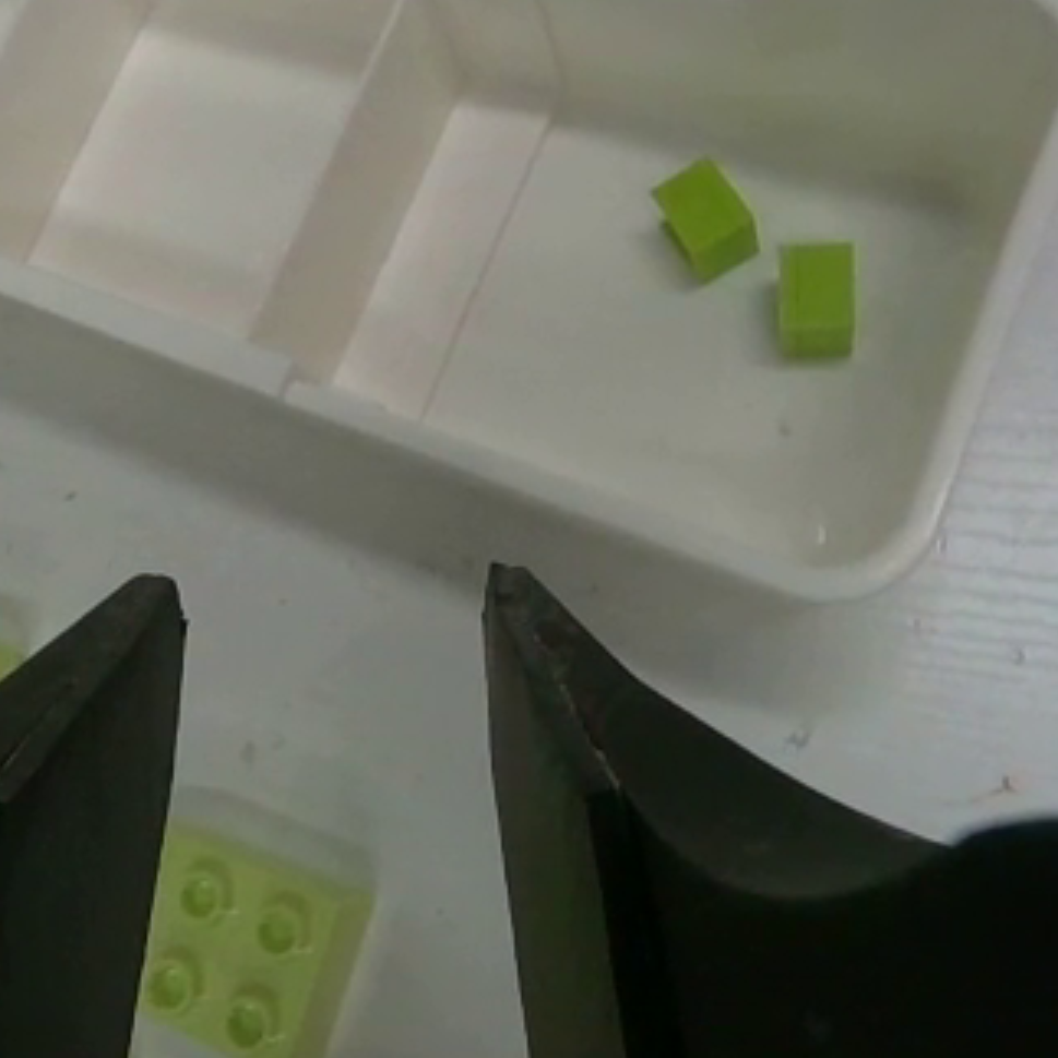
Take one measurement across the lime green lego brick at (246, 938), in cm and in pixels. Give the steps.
Real size ≈ 3.3 cm
Opposite edges: (210, 1044), (275, 859)
Apparent size = sqrt((275 - 210)^2 + (1044 - 859)^2) = 196 px
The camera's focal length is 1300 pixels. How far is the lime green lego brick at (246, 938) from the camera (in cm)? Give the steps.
Distance = focal length * real size / apparent size = 1300 * 3.3 / 196 = 21.9 cm
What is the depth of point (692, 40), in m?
0.233
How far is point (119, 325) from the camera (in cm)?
22.0
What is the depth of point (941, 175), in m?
0.236
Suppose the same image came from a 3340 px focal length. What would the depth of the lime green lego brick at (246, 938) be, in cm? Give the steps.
Distance = focal length * real size / apparent size = 3340 * 3.3 / 196 = 56.2 cm
